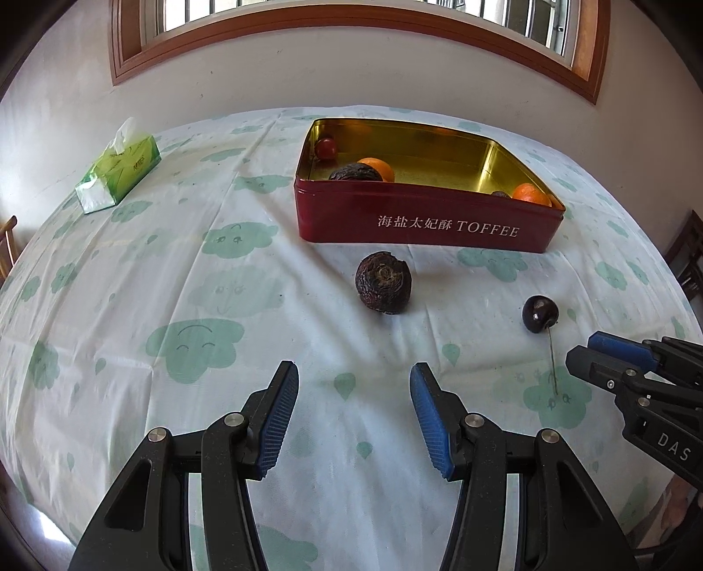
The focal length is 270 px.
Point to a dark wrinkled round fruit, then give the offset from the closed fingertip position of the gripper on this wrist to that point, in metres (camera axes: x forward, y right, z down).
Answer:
(383, 282), offset (0.023, 0.017, -0.043)

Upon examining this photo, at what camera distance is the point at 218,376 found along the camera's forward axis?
0.132 meters

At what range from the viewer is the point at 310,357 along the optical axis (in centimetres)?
14.3

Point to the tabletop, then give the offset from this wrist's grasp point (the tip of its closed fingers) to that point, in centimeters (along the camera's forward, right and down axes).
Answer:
[176,286], offset (3.8, -13.1, -4.3)

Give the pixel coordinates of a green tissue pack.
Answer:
(117, 172)

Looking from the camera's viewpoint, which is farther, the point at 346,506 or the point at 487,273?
the point at 487,273

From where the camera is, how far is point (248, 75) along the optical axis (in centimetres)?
48.6

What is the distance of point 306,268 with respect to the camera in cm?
18.3

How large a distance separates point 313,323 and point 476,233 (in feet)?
0.474

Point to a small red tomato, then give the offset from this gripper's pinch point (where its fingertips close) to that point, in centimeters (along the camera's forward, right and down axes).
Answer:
(325, 147), offset (14.8, -3.2, -20.9)

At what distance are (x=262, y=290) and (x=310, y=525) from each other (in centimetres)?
14.1

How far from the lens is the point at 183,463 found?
0.059 metres

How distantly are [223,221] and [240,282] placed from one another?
0.082m

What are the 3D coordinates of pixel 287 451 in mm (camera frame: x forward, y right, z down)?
(111, -32, 73)

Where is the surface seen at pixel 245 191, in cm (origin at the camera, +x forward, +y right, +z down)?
(24.7, -11.1, -10.9)

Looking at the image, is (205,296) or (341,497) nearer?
(341,497)

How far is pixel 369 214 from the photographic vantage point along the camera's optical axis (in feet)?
0.601

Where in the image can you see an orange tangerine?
[377,168]

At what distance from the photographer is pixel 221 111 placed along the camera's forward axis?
55.0 cm

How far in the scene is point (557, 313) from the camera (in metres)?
0.148

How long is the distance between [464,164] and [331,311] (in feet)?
0.968

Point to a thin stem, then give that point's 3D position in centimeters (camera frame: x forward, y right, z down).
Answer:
[552, 359], at (14.5, 13.6, 4.3)

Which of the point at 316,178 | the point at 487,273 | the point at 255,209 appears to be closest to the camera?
the point at 487,273
